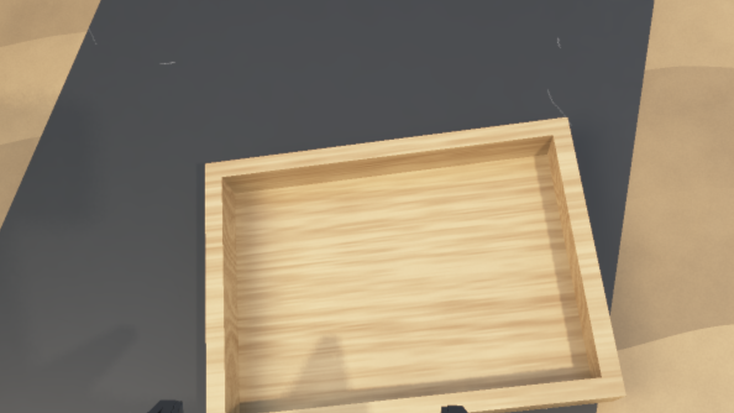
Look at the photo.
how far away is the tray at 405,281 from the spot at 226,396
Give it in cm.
About 8.3 centimetres

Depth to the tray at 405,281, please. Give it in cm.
About 29.1 centimetres

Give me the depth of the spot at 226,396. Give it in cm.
About 26.7 centimetres

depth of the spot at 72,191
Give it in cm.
About 32.7 centimetres

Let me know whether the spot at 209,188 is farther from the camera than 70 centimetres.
Nope

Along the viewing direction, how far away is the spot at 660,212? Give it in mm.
About 292 millimetres

